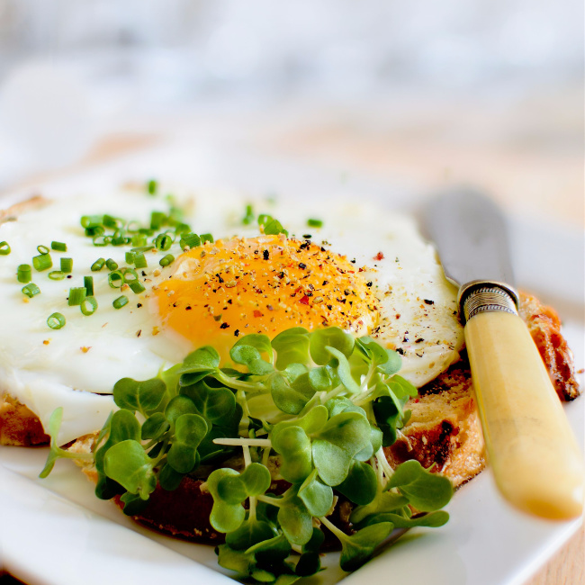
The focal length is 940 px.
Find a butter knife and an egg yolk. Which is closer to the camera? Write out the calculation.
Butter knife: pixel (507, 363), depth ≈ 17.1 cm
Egg yolk: pixel (263, 291), depth ≈ 20.9 cm
Comparison: 17.1 < 20.9
Closer: butter knife
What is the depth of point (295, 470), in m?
0.158
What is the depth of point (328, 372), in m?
0.168
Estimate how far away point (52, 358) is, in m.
0.200
